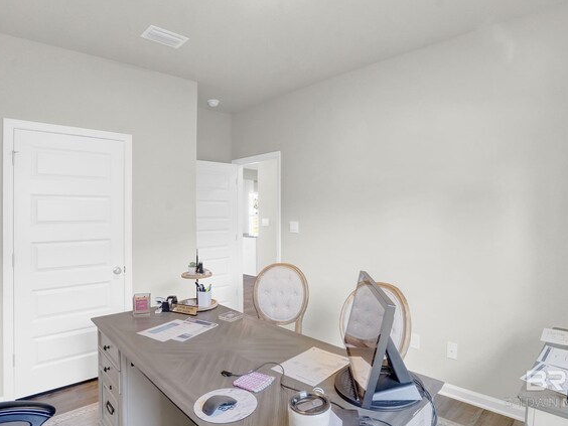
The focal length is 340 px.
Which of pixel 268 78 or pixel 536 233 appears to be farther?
pixel 268 78

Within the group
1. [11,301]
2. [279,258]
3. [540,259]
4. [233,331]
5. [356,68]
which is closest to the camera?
[233,331]

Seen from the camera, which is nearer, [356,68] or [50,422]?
[50,422]

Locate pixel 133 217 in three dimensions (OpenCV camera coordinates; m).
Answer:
(-1.39, 0.04, 3.21)

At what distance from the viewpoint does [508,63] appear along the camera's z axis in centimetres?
231

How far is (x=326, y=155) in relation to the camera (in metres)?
3.51

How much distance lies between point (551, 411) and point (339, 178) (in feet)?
8.31

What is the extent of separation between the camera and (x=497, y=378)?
2.33 metres

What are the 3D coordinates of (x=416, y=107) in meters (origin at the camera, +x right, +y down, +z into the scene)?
(1.10, -0.88, 2.79)

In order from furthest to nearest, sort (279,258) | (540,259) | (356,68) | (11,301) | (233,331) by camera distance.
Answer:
1. (279,258)
2. (356,68)
3. (11,301)
4. (540,259)
5. (233,331)

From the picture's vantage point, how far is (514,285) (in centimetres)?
228

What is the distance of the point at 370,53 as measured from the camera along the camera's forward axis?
289cm

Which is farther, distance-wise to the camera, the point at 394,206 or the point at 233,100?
the point at 233,100

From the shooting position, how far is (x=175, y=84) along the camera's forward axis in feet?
11.4

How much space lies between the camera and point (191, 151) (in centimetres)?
359

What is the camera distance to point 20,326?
2705mm

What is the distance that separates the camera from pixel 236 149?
4.73 meters

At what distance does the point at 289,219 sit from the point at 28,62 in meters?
2.68

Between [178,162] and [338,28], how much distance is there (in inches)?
77.6

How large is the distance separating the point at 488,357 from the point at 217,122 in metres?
4.02

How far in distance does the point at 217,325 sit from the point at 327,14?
84.0 inches

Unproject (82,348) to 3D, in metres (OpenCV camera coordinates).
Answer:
(-1.72, 1.16, 2.96)

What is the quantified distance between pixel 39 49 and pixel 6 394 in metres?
2.67
